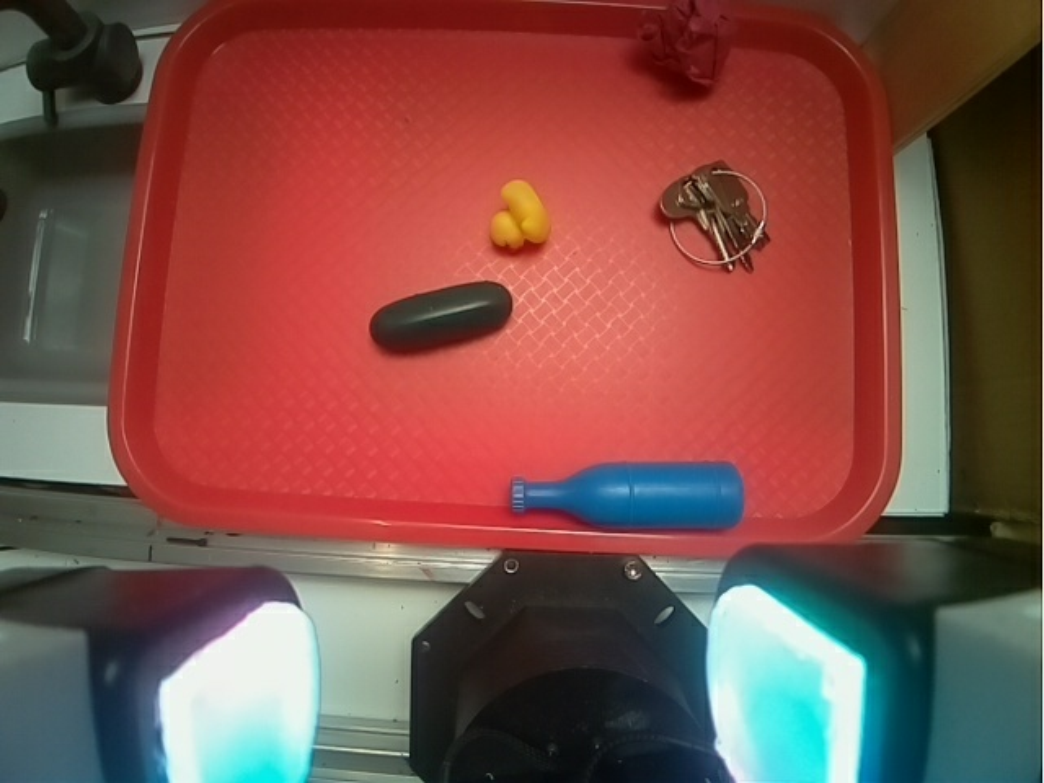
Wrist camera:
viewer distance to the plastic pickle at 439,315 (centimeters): 29.5
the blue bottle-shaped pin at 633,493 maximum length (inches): 4.7
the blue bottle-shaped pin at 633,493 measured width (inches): 1.3
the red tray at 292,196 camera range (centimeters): 32.0
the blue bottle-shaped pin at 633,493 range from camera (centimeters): 27.3
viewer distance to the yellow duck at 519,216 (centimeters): 30.4
